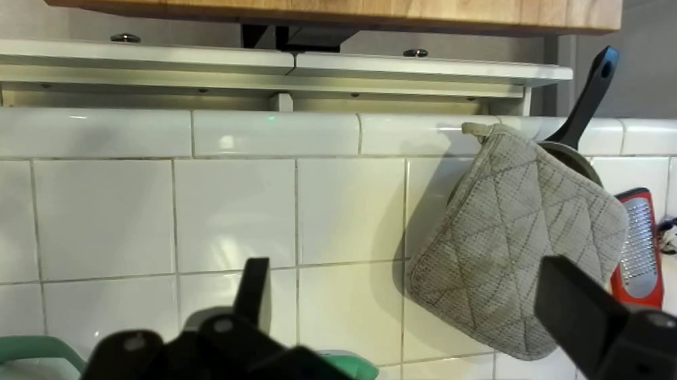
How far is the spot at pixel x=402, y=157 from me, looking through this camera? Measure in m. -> 0.51 metres.
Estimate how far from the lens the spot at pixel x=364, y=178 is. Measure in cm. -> 50 centimetres.
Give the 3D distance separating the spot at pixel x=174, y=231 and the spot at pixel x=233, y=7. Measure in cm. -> 21 centimetres.
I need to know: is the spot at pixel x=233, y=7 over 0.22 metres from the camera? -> Yes.
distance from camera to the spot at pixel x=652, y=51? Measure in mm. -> 1095 millimetres.
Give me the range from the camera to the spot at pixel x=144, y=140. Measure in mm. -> 434 millimetres.
